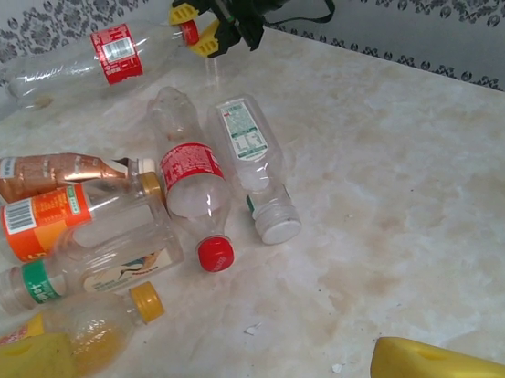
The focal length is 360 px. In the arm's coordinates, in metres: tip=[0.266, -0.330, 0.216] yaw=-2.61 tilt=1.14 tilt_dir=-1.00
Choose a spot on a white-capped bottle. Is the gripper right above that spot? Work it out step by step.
White-capped bottle: at (248, 146)
Going straight down, the gripper lands: below the image
Error right in the image ≈ 0.015 m
Error up in the image ≈ 0.246 m
Image right, in the arm's axes = (cos(yaw), sin(yaw)) = (cos(-2.61), sin(-2.61)) = (-0.862, -0.507)
Image up, in the arm's axes = (-sin(yaw), cos(yaw)) = (0.507, -0.862)
Move = error right × image right + error up × image up = 0.015 × (-0.862, -0.507) + 0.246 × (0.507, -0.862) = (0.112, -0.220) m
New position = tip + move = (0.266, -0.330) + (0.112, -0.220) = (0.378, -0.550) m
Distance to move = √(0.112² + (-0.220)²) = 0.247 m
Lined up (within 0.02 m)? 0.247 ≥ 0.02, so no
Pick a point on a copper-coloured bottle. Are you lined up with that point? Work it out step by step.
Copper-coloured bottle: at (61, 169)
Going straight down, the gripper lands: below the image
Error right in the image ≈ -0.179 m
Error up in the image ≈ 0.242 m
Image right, in the arm's axes = (cos(yaw), sin(yaw)) = (cos(-2.61), sin(-2.61)) = (-0.862, -0.507)
Image up, in the arm's axes = (-sin(yaw), cos(yaw)) = (0.507, -0.862)
Move = error right × image right + error up × image up = -0.179 × (-0.862, -0.507) + 0.242 × (0.507, -0.862) = (0.277, -0.118) m
New position = tip + move = (0.266, -0.330) + (0.277, -0.118) = (0.543, -0.448) m
Distance to move = √(0.277² + (-0.118)²) = 0.301 m
Lined up (within 0.02 m)? 0.301 ≥ 0.02, so no
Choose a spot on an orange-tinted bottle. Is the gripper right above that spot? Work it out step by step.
Orange-tinted bottle: at (98, 329)
Going straight down, the gripper lands: below the image
Error right in the image ≈ -0.107 m
Error up in the image ≈ 0.075 m
Image right, in the arm's axes = (cos(yaw), sin(yaw)) = (cos(-2.61), sin(-2.61)) = (-0.862, -0.507)
Image up, in the arm's axes = (-sin(yaw), cos(yaw)) = (0.507, -0.862)
Move = error right × image right + error up × image up = -0.107 × (-0.862, -0.507) + 0.075 × (0.507, -0.862) = (0.130, -0.010) m
New position = tip + move = (0.266, -0.330) + (0.130, -0.010) = (0.396, -0.340) m
Distance to move = √(0.130² + (-0.010)²) = 0.130 m
Lined up (within 0.02 m)? 0.130 ≥ 0.02, so no
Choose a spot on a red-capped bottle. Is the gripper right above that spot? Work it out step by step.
Red-capped bottle: at (194, 183)
Going straight down, the gripper lands: below the image
Error right in the image ≈ -0.038 m
Error up in the image ≈ 0.204 m
Image right, in the arm's axes = (cos(yaw), sin(yaw)) = (cos(-2.61), sin(-2.61)) = (-0.862, -0.507)
Image up, in the arm's axes = (-sin(yaw), cos(yaw)) = (0.507, -0.862)
Move = error right × image right + error up × image up = -0.038 × (-0.862, -0.507) + 0.204 × (0.507, -0.862) = (0.136, -0.157) m
New position = tip + move = (0.266, -0.330) + (0.136, -0.157) = (0.402, -0.487) m
Distance to move = √(0.136² + (-0.157)²) = 0.208 m
Lined up (within 0.02 m)? 0.208 ≥ 0.02, so no
